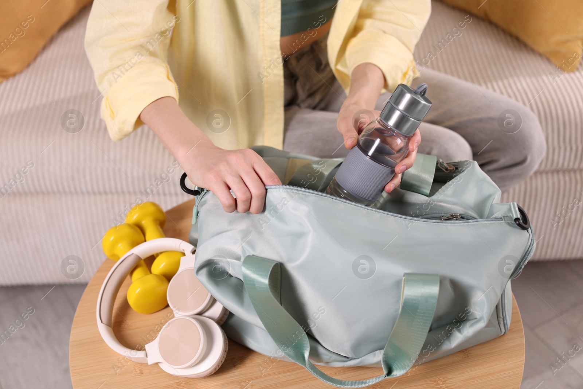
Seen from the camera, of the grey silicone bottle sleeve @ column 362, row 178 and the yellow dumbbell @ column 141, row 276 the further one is the yellow dumbbell.
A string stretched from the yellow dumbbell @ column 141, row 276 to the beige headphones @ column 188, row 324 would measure 15.4 cm.
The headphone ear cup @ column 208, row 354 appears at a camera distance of 66.1 cm.
